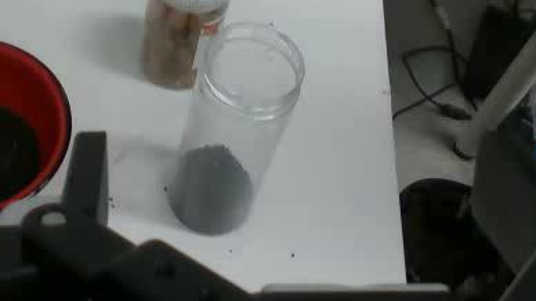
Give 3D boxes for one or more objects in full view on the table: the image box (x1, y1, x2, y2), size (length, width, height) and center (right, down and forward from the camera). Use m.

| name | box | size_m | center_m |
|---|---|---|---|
| clear plastic jar | [169, 23, 304, 235] | [0.063, 0.060, 0.176] | [-0.028, -0.005, 0.576] |

